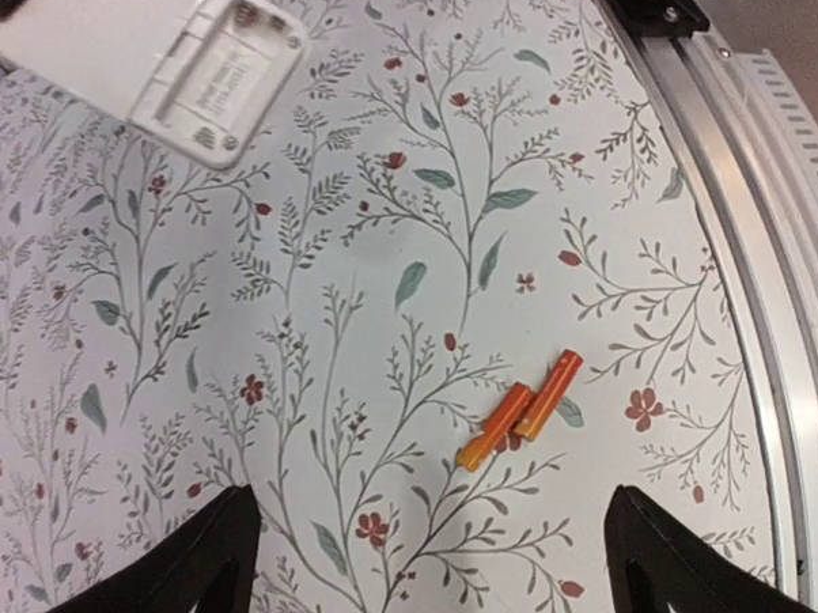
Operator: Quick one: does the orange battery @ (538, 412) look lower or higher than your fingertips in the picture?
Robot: Higher
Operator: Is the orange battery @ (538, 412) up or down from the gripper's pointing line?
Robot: Down
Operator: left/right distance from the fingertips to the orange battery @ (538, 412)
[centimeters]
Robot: Right: 4.5 cm
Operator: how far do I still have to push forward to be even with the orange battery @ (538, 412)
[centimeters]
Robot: 8.4 cm
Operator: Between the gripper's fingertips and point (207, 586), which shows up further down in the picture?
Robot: Point (207, 586)
